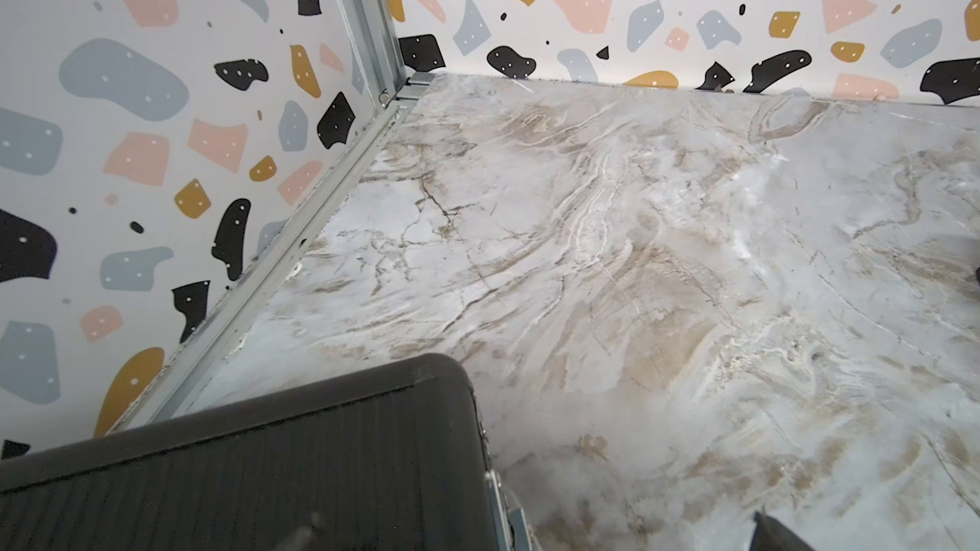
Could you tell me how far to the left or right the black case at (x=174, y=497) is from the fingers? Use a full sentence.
The lateral move that lines the hand up with the black case at (x=174, y=497) is 9.7 cm to the left.
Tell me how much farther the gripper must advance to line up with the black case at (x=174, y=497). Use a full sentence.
The approach depth from the fingertips to the black case at (x=174, y=497) is about 1.6 cm.
